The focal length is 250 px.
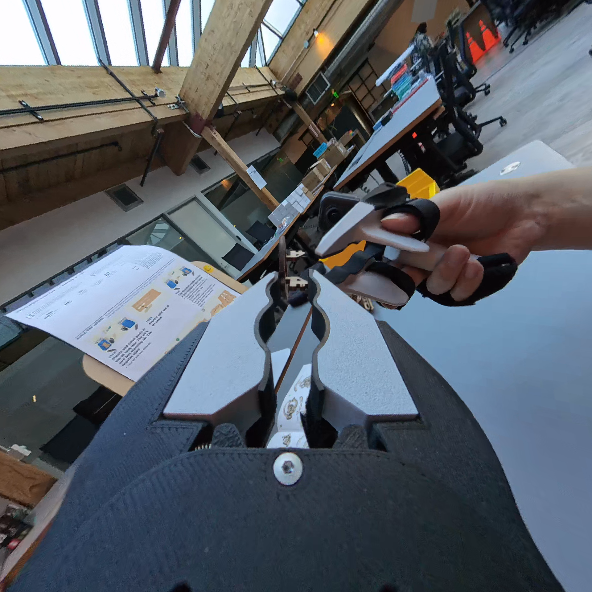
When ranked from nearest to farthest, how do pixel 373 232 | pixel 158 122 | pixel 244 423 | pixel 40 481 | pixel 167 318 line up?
pixel 244 423
pixel 373 232
pixel 167 318
pixel 40 481
pixel 158 122

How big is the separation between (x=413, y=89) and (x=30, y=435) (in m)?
7.030

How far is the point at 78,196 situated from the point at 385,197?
517.1 cm

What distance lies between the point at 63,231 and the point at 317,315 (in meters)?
4.875

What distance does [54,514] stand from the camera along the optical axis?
109.7 centimetres

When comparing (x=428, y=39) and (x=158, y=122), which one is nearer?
(x=158, y=122)

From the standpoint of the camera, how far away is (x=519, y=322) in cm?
29.7

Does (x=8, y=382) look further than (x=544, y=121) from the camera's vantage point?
Yes

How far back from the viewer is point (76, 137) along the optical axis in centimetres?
292.4

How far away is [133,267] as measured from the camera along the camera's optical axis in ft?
1.878

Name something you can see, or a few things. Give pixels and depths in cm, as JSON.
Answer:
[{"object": "round wooden wheel", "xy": [282, 261], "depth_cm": 14.4}, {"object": "board", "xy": [128, 307], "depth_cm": 50.9}]

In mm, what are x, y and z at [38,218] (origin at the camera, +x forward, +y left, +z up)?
(3411, 3542, 1061)

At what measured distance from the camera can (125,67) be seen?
3.737 m

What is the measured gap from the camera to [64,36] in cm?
311.7

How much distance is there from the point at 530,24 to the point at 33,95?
7.109m

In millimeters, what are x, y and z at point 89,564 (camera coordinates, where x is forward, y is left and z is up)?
(39, 33, -42)

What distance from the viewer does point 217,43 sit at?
360.4cm

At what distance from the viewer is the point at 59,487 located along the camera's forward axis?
1.420 m
